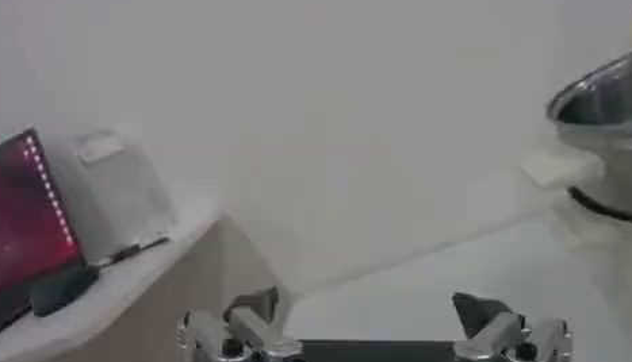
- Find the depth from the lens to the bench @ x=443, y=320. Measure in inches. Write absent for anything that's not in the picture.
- 21.9 inches
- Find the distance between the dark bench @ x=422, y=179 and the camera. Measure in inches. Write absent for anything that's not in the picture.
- absent
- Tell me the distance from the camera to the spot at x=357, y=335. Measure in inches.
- 24.4 inches
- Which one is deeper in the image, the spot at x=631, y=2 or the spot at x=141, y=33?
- the spot at x=141, y=33
